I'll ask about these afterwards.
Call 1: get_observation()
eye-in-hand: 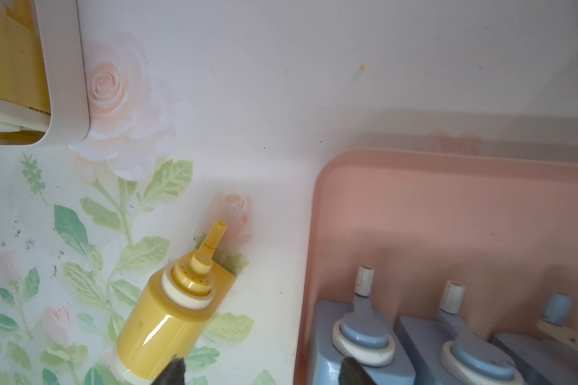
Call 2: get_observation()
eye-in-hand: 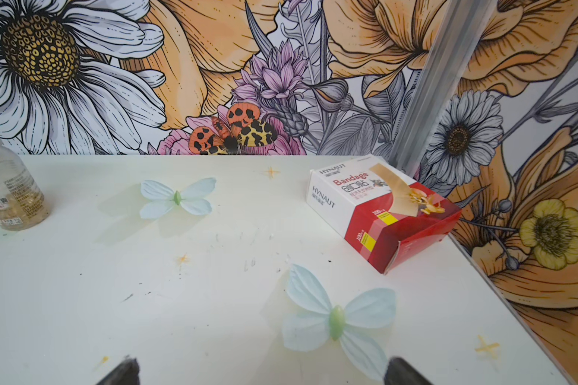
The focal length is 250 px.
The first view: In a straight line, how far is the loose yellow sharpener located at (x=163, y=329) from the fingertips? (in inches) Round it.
Estimated at 3 inches.

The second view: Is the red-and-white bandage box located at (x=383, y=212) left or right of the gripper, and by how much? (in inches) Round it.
I'd say 5 inches to the right.

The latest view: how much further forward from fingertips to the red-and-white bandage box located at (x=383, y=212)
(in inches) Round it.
That'd be 7 inches.

